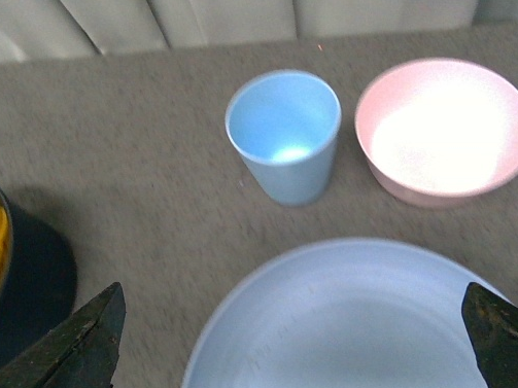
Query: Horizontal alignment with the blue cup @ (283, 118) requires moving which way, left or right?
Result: right
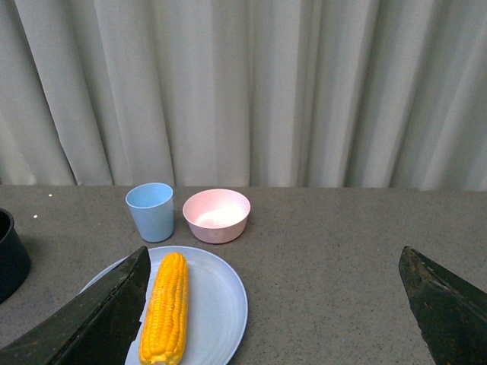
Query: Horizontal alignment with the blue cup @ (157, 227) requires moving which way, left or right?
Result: left
